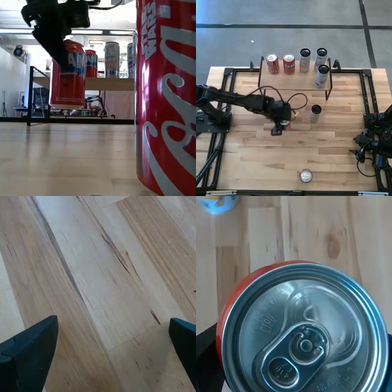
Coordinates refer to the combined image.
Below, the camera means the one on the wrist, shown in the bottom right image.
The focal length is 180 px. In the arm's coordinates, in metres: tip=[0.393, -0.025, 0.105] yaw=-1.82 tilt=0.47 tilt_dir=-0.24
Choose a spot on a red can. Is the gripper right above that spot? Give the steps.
Red can: pixel (303, 332)
Spot straight below the gripper: (285, 326)
Error right in the picture ≈ 0.004 m
Error up in the picture ≈ -0.001 m
Picture right, in the arm's axes = (cos(yaw), sin(yaw)) = (cos(-1.82), sin(-1.82)) = (-0.247, -0.969)
Picture up, in the arm's axes = (-sin(yaw), cos(yaw)) = (0.969, -0.247)
Move = error right * picture right + error up * picture up = 0.004 * (-0.247, -0.969) + (-0.001) * (0.969, -0.247) = (-0.002, -0.004) m
Goal = tip + move = (0.393, -0.025) + (-0.002, -0.004) = (0.391, -0.029) m
Distance to move = sqrt((-0.002)^2 + (-0.004)^2) = 0.004 m
Lined up (within 0.02 m)? 0.004 < 0.02, so yes
